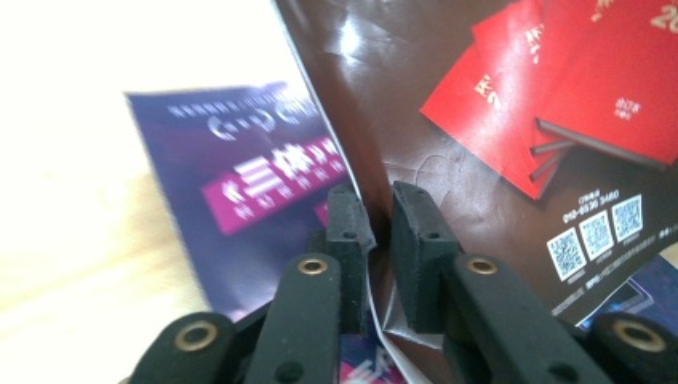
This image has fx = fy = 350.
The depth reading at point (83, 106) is twenty centimetres.
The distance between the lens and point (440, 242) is seven centimetres.
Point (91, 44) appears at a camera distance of twenty-four centimetres.
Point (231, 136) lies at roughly sixteen centimetres from the camera.
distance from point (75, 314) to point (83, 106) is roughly thirteen centimetres
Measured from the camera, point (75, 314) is fourteen centimetres away.
